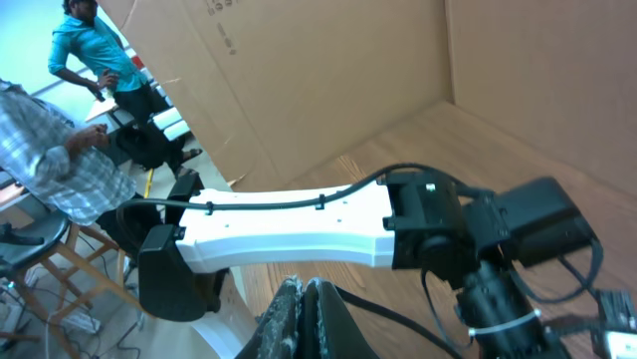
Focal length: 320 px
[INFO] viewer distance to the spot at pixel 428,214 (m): 0.255
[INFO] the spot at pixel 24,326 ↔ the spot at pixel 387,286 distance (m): 3.207
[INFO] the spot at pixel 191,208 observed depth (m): 0.294
